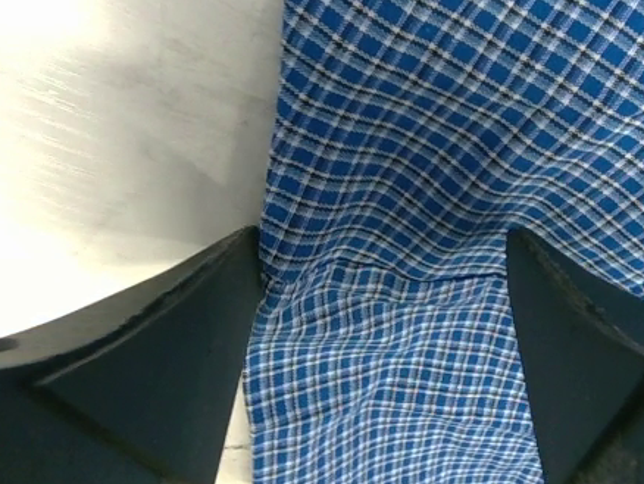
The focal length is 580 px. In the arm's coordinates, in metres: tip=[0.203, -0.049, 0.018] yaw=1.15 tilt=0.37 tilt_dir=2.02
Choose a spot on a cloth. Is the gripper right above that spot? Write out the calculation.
Cloth: pixel (585, 28)
Where the gripper would land: (384, 237)
Offset right in the image ≈ 0.043 m
Offset up in the image ≈ 0.054 m
Image right, in the arm's axes = (cos(yaw), sin(yaw)) = (cos(1.15), sin(1.15)) = (0.408, 0.913)
Image up, in the arm's axes = (-sin(yaw), cos(yaw)) = (-0.913, 0.408)
Move = offset right · image right + offset up · image up = 0.043 · (0.408, 0.913) + 0.054 · (-0.913, 0.408) = (-0.032, 0.061) m
Goal = tip + move = (0.203, -0.049) + (-0.032, 0.061) = (0.171, 0.012) m
Length of the move = √((-0.032)² + 0.061²) = 0.069 m
Lined up (within 0.02 m)? 0.069 ≥ 0.02, so no
